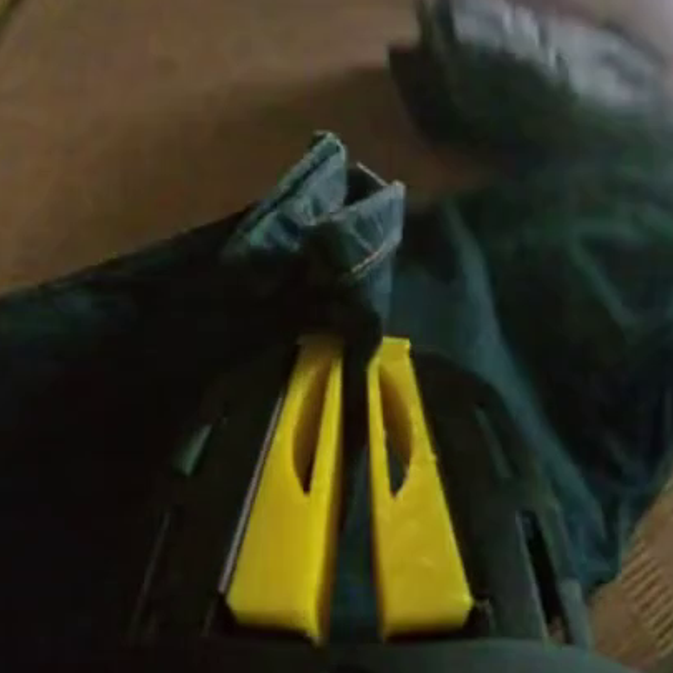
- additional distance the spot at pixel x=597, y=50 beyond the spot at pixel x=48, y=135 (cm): 10.0
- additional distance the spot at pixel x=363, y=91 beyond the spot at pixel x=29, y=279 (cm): 24.7
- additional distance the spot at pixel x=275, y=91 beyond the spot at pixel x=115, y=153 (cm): 11.1
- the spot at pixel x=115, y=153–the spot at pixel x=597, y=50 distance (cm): 67.9
